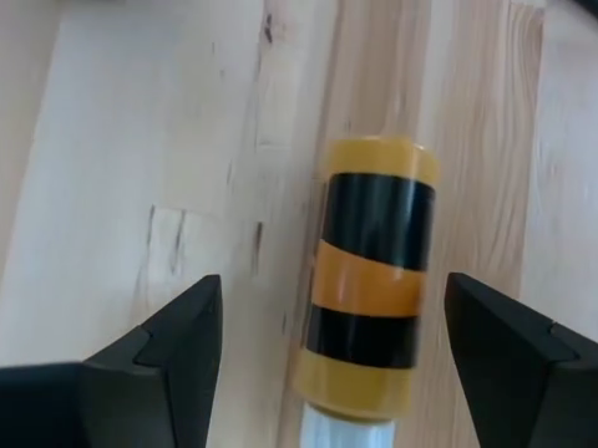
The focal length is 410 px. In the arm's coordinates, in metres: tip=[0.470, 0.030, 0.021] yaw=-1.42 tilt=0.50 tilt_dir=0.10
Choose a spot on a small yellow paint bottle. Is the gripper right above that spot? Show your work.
Small yellow paint bottle: at (373, 299)
Where the gripper would land: (331, 298)
Gap right in the picture ≈ 0.009 m
Gap up in the picture ≈ 0.001 m
Picture right, in the arm's axes = (cos(yaw), sin(yaw)) = (cos(-1.42), sin(-1.42)) = (0.150, -0.989)
Picture up, in the arm's axes = (-sin(yaw), cos(yaw)) = (0.989, 0.150)
Move = gap right × picture right + gap up × picture up = 0.009 × (0.150, -0.989) + 0.001 × (0.989, 0.150) = (0.002, -0.009) m
New position = tip + move = (0.470, 0.030) + (0.002, -0.009) = (0.472, 0.021) m
Distance to move = √(0.002² + (-0.009)²) = 0.009 m
Lined up (within 0.02 m)? 0.009 < 0.02, so yes
